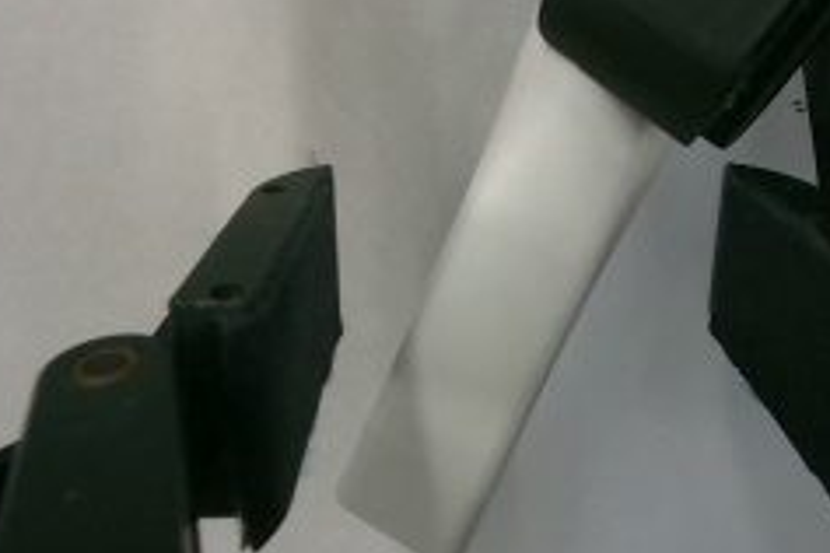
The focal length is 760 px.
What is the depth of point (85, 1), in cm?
17.1
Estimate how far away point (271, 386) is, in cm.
7.3
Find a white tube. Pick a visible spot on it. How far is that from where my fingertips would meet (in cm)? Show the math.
Where the fingertips would meet: at (530, 219), depth ≈ 11.4 cm
White tube: at (576, 152), depth ≈ 9.3 cm
Ahead = object depth - fingertip depth = 9.3 - 11.4 = -2.1 cm
Right of the fingertips ≈ 0.4 cm
Down from the fingertips ≈ -0.9 cm
Total distance = sqrt(ahead^2 + right^2 + down^2) = sqrt((-2.1)^2 + 0.4^2 + (-0.9)^2) = 2.3 cm
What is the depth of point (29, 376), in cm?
15.6
